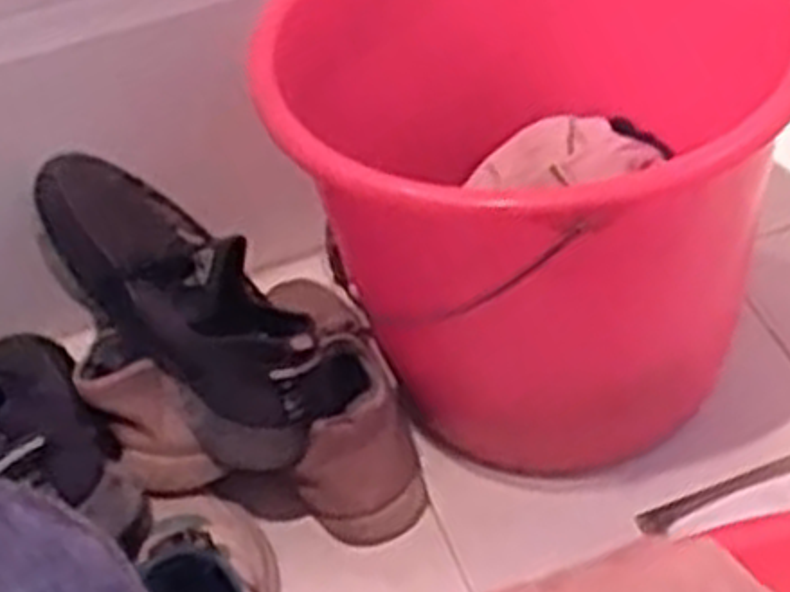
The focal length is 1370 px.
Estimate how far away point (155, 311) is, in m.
0.895
